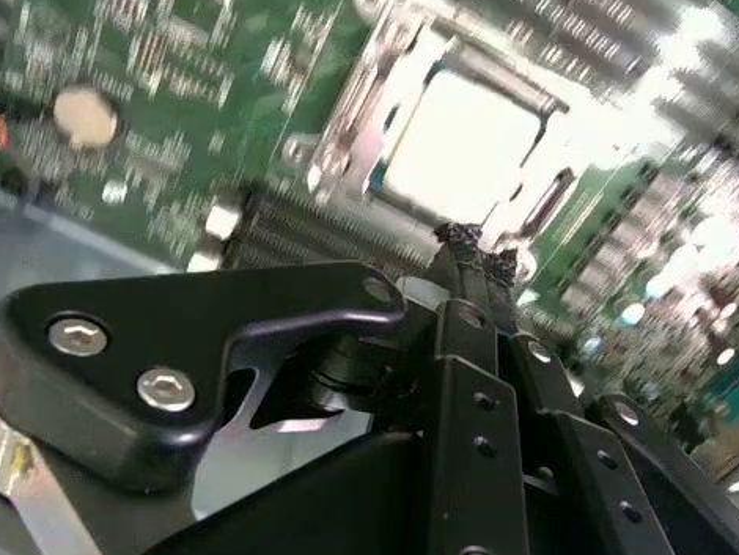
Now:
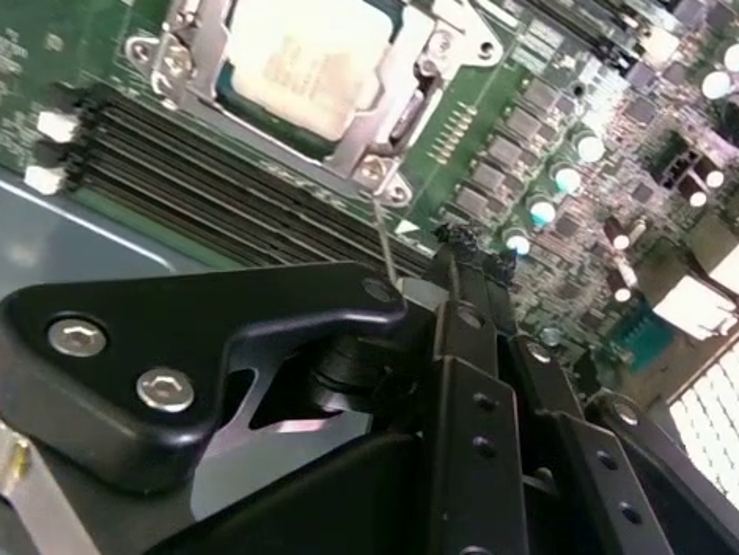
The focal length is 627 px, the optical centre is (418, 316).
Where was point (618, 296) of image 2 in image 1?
[721, 358]
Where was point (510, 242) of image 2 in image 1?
[623, 313]
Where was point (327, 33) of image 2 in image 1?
[477, 137]
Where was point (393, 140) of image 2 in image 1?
[526, 225]
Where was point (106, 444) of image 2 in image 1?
on the gripper
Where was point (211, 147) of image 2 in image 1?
[354, 232]
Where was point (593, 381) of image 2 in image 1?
[693, 432]
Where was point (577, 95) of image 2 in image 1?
[693, 182]
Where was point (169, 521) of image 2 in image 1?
on the gripper
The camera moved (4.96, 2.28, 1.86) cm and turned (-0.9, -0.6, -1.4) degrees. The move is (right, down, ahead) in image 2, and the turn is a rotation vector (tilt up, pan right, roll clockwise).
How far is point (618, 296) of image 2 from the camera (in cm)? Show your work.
Match in image 1: (721, 358)
Lens distortion: small
Without the rotation = (721, 358) rotated by (0.9, 0.6, 1.4) degrees = (728, 356)
Parallax in x = 728 - 618 = 110 px
Pixels from centre = 728 - 418 = 310 px
Depth = (focal length × move right - pixels from centre × move ahead) / parallax = (627 × 4.96 - 310 × 1.86) / 110 = (3109.92 - 576.6) / 110 = 2533.32 / 110 = 23.0 cm
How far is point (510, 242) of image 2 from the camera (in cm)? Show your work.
Match in image 1: (623, 313)
Lens distortion: small
Without the rotation = (623, 313) rotated by (0.9, 0.6, 1.4) degrees = (630, 308)
Parallax in x = 630 - 510 = 120 px
Pixels from centre = 630 - 418 = 212 px
Depth = (focal length × move right - pixels from centre × move ahead) / parallax = (627 × 4.96 - 212 × 1.86) / 120 = (3109.92 - 394.32) / 120 = 2715.6 / 120 = 22.6 cm
